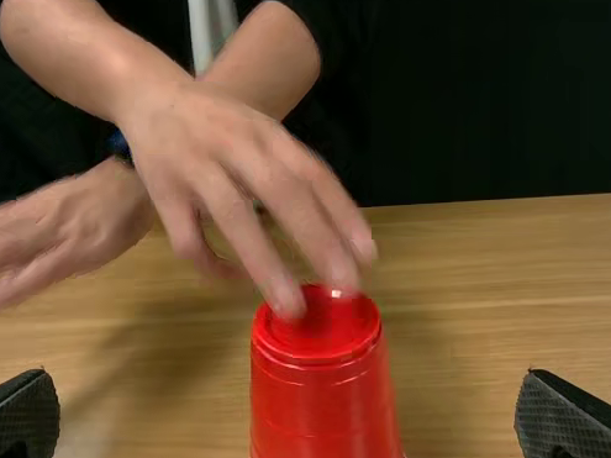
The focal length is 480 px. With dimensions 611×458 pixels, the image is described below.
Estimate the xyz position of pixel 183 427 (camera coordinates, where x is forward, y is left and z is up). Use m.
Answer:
(0.322, 0.083, -0.135)

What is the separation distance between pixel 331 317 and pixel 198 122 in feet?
0.409

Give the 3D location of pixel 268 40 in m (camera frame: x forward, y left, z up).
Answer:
(0.368, 0.029, 0.147)

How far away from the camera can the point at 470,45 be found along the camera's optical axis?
0.711m

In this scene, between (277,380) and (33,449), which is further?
(277,380)

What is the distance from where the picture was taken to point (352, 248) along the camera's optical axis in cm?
23.6

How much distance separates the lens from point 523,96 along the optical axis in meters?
0.751

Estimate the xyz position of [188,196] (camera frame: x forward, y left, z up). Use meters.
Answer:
(0.252, 0.062, 0.017)

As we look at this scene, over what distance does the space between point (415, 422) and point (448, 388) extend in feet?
0.134

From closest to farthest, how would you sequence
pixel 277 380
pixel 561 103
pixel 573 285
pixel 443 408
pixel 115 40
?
pixel 277 380
pixel 115 40
pixel 443 408
pixel 573 285
pixel 561 103

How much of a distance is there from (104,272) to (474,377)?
39.5cm

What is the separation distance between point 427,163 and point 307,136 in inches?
8.86

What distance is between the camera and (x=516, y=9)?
695 millimetres

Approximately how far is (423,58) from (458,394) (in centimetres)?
53.3

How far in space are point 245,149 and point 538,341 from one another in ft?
0.927

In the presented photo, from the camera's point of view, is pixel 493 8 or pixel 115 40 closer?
pixel 115 40

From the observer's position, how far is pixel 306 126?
0.669 meters

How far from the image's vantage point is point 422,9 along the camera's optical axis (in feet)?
2.246

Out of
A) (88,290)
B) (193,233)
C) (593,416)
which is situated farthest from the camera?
(88,290)

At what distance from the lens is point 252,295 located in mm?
466

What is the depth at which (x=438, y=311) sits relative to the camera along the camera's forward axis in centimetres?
42.2

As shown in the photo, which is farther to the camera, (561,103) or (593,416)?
(561,103)

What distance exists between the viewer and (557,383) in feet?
0.279
